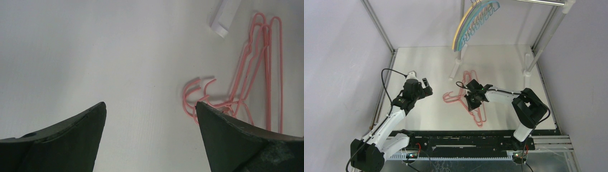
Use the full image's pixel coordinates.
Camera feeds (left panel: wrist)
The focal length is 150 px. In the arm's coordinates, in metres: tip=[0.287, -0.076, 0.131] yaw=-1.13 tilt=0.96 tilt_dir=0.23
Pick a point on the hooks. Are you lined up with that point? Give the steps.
Hooks: pixel (206, 96)
Spot straight below the gripper: (131, 100)
Error right in the picture ≈ 0.152 m
Error up in the picture ≈ 0.003 m
Picture right, in the arm's axes = (cos(yaw), sin(yaw)) = (cos(-1.13), sin(-1.13)) = (0.427, -0.904)
Picture up, in the arm's axes = (-sin(yaw), cos(yaw)) = (0.904, 0.427)
Move = error right × picture right + error up × picture up = 0.152 × (0.427, -0.904) + 0.003 × (0.904, 0.427) = (0.068, -0.136) m
Target = tip + move = (0.287, -0.076) + (0.068, -0.136) = (0.355, -0.212) m
Length of the move = √(0.068² + (-0.136)²) = 0.152 m
Lined up (within 0.02 m)? 0.152 ≥ 0.02, so no
